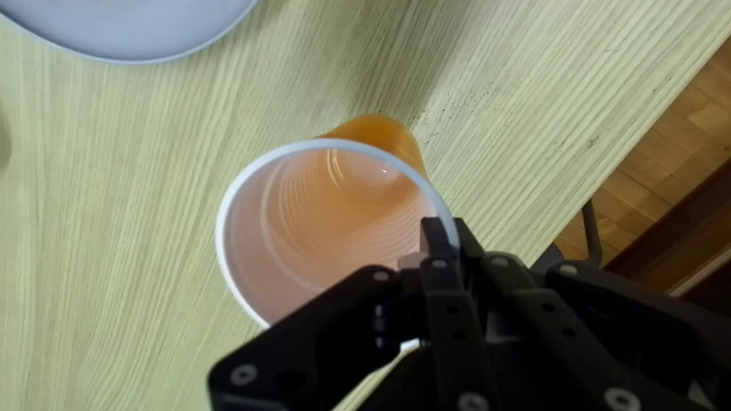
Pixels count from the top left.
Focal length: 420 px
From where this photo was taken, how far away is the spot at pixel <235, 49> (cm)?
About 29.2 centimeters from the camera.

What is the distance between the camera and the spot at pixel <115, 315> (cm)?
Roughly 43.4 centimeters from the viewpoint.

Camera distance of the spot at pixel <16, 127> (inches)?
Looks like 13.4 inches.

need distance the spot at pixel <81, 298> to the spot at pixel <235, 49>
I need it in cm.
Close to 31.5 centimeters.

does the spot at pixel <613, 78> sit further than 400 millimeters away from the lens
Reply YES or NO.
NO

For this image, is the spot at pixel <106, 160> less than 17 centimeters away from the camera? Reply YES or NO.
NO

